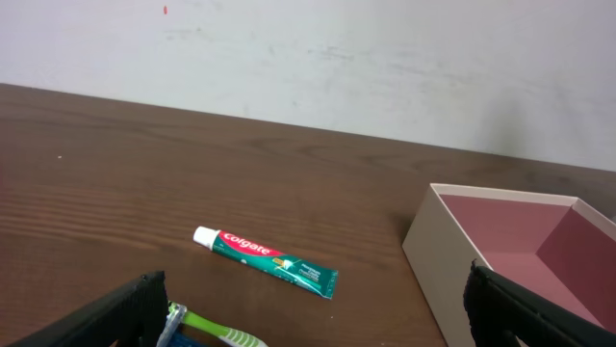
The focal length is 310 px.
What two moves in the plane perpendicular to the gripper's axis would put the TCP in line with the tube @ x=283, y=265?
The alignment correction needed for the tube @ x=283, y=265 in the gripper's own frame is 25 millimeters to the left and 137 millimeters down.
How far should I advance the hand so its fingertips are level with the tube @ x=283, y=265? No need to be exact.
Roughly 158 millimeters.
